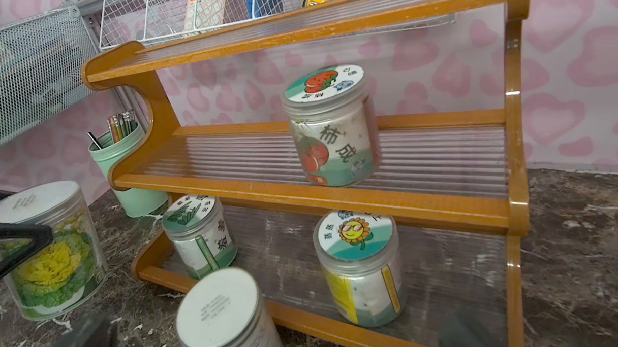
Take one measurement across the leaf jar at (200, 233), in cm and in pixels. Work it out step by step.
Physical size ≈ 7.4 cm
Edge pixels: (174, 246), (225, 222)
Size in pixels = √((225 − 174)² + (246 − 222)²) = 56 px
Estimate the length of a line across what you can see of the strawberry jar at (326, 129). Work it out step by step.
Physical size ≈ 7.8 cm
Edge pixels: (292, 138), (375, 117)
Size in pixels = √((375 − 292)² + (138 − 117)²) = 86 px
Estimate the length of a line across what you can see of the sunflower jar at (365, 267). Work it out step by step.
Physical size ≈ 7.4 cm
Edge pixels: (324, 271), (400, 265)
Size in pixels = √((400 − 324)² + (271 − 265)²) = 76 px
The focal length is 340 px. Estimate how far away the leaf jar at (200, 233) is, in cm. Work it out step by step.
Depth = focal length × physical size / size in pixels = 340 × 7.4 / 56 = 44.9 cm
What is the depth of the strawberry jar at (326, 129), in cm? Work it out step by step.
Depth = focal length × physical size / size in pixels = 340 × 7.8 / 86 = 30.8 cm
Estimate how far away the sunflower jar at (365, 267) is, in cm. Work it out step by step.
Depth = focal length × physical size / size in pixels = 340 × 7.4 / 76 = 33.1 cm
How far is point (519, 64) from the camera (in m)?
0.283
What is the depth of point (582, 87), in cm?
44.3
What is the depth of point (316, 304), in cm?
41.0
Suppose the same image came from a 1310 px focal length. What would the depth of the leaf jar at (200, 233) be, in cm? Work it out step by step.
Depth = focal length × physical size / size in pixels = 1310 × 7.4 / 56 = 173.1 cm
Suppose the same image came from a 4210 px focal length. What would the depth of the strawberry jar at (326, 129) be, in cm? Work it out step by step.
Depth = focal length × physical size / size in pixels = 4210 × 7.8 / 86 = 381.8 cm
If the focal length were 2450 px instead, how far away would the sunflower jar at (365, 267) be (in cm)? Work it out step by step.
Depth = focal length × physical size / size in pixels = 2450 × 7.4 / 76 = 238.6 cm
